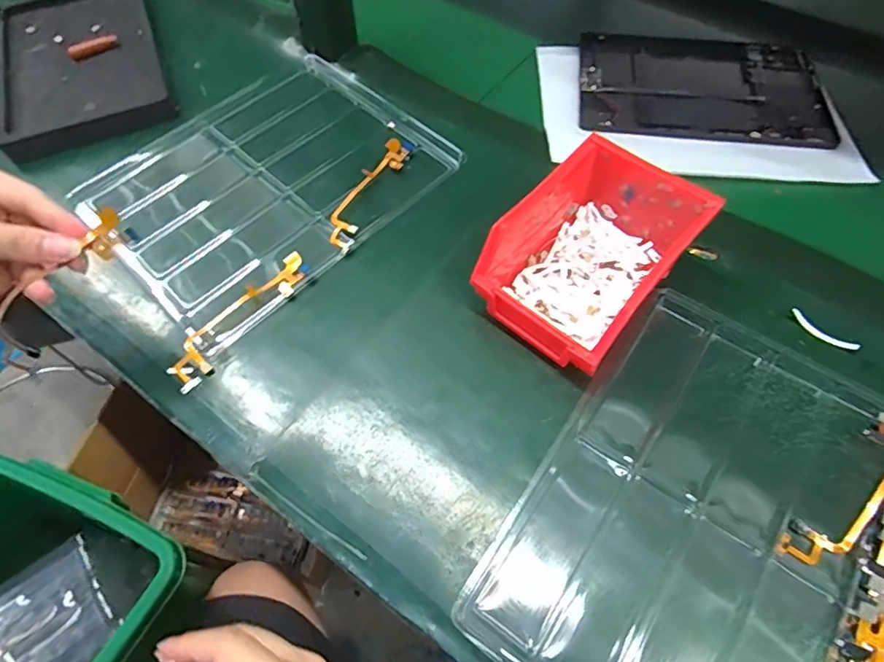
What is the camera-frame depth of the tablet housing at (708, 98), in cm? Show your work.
Opposite edges: (579, 82), (825, 100)
Physical size across the view: about 25.3 cm
Size in pixels = sqrt((825 - 579)^2 + (100 - 82)^2) = 247 px
Focal length: about 530 px
Depth = focal length * physical size / size in pixels = 530 * 25.3 / 247 = 54.3 cm
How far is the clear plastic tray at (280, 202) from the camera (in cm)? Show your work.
Opposite edges: (133, 280), (412, 117)
Physical size across the view: about 28.4 cm
Size in pixels = sqrt((412 - 133)^2 + (280 - 117)^2) = 323 px
Depth = focal length * physical size / size in pixels = 530 * 28.4 / 323 = 46.6 cm
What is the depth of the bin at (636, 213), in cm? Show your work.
Opposite edges: (646, 161), (512, 333)
Physical size across the view: about 15.6 cm
Size in pixels = sqrt((646 - 512)^2 + (333 - 161)^2) = 218 px
Depth = focal length * physical size / size in pixels = 530 * 15.6 / 218 = 37.9 cm
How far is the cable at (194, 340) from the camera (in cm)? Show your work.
Opposite edges: (176, 378), (301, 255)
Physical size across the view: about 13.0 cm
Size in pixels = sqrt((301 - 176)^2 + (378 - 255)^2) = 175 px
Depth = focal length * physical size / size in pixels = 530 * 13.0 / 175 = 39.4 cm
